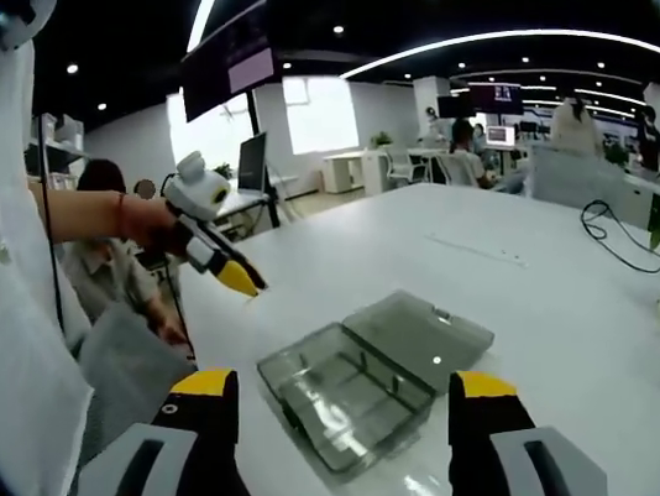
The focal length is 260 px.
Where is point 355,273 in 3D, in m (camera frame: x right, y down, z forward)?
(0.050, 0.051, 0.517)

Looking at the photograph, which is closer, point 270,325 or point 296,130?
point 270,325

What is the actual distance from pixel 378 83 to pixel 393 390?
690.8 cm

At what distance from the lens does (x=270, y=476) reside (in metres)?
0.171

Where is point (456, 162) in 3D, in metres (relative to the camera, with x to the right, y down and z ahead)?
(0.976, -0.677, 1.796)

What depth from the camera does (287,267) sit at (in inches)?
23.48

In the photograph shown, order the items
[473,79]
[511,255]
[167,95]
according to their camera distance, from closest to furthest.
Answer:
[511,255]
[167,95]
[473,79]

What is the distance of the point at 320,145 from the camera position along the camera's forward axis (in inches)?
210.05

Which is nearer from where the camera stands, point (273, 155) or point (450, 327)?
point (450, 327)

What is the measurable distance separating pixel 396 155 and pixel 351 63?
119.41 inches

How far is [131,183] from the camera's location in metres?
3.737

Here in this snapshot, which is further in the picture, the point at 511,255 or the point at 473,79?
the point at 473,79

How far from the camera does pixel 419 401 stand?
212 millimetres

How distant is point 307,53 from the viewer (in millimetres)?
3924

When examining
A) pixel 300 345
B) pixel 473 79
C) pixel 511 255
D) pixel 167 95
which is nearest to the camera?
pixel 300 345

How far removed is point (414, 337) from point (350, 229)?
1.674ft

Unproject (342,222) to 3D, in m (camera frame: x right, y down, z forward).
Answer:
(0.041, -0.084, 0.844)

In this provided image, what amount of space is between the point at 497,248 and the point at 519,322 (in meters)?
0.260

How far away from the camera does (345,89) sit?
206.21 inches

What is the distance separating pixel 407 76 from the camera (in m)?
5.188

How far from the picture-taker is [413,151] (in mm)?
3453

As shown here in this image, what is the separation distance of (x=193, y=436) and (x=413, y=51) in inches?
207.85

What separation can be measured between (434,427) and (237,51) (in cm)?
112.8
